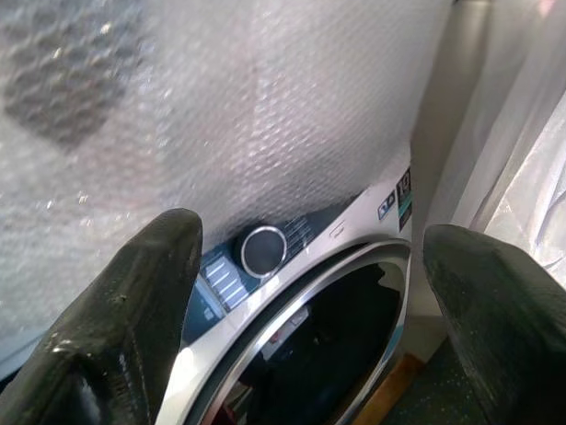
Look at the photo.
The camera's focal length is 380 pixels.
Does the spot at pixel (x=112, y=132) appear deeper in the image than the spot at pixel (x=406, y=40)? No.
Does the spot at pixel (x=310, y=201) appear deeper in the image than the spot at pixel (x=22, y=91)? Yes.
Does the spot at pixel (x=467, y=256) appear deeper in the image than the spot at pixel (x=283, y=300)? No.
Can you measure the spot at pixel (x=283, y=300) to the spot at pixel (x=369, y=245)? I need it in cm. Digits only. 14
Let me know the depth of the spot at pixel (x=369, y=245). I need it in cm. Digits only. 48
